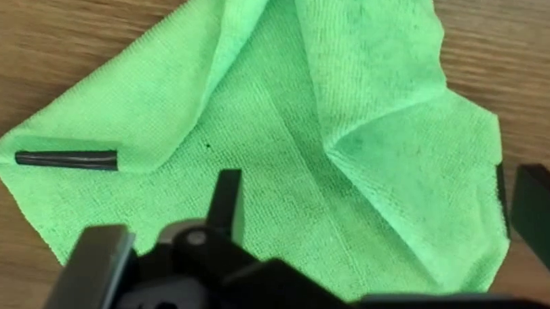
What's the range from the camera to the spot at pixel (x=182, y=246)?
=> 11.2 cm
What's the range from the camera to the spot at pixel (x=363, y=100)?
=> 22.3 cm
What's the range from the camera to the spot at pixel (x=479, y=13)?
=> 24.8 cm
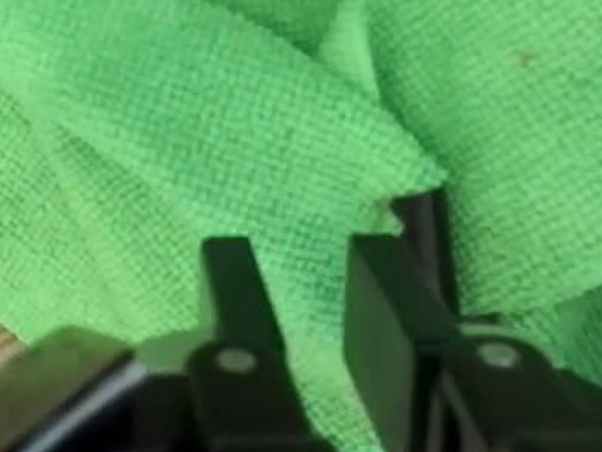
What's the range from the camera to the spot at pixel (x=278, y=250)?
=> 19.7 cm
What's the range from the camera to the spot at pixel (x=72, y=155)?
=> 21.1 cm
What's the range from the camera to the spot at pixel (x=578, y=203)?
=> 19.3 cm
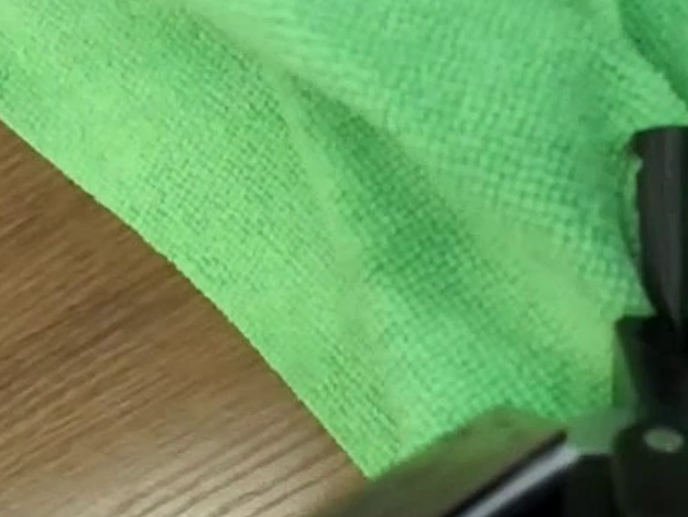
What's the range from the camera to the spot at pixel (x=629, y=114)?
=> 18.1 cm
What's the range from the camera to the spot at pixel (x=347, y=47)?
=> 18.7 cm
What's the range from the camera to the spot at pixel (x=14, y=501)?
=> 29.2 cm
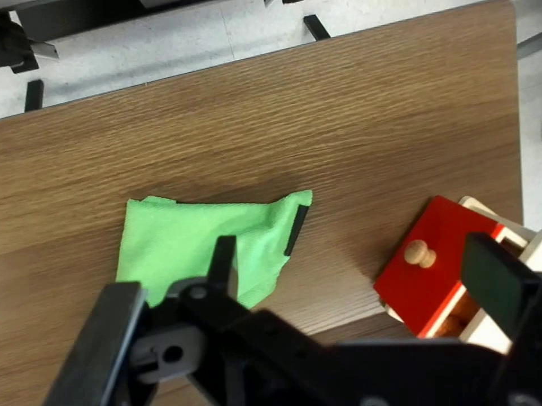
What's the range from the camera to the spot at pixel (x=326, y=96)?
=> 36.4 cm
What's the range from the camera to the spot at pixel (x=479, y=118)?
=> 39.2 cm
What's the range from the camera to the spot at pixel (x=3, y=22)?
=> 34.5 cm
